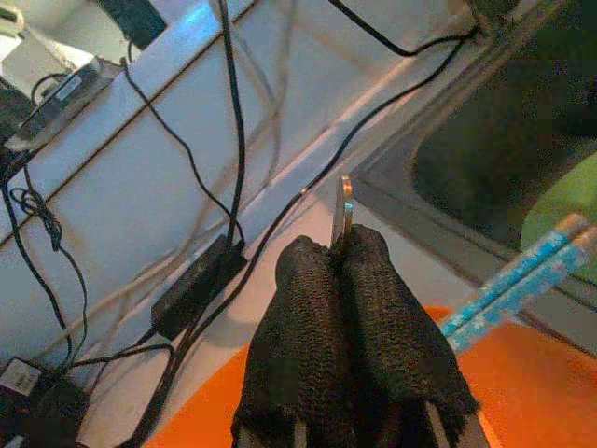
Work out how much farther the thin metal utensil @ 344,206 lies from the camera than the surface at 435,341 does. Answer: 3.2 centimetres
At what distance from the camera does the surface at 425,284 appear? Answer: 25.0 centimetres
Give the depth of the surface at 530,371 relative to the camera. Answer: 16.1 centimetres
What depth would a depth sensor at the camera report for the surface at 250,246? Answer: 45.8 centimetres
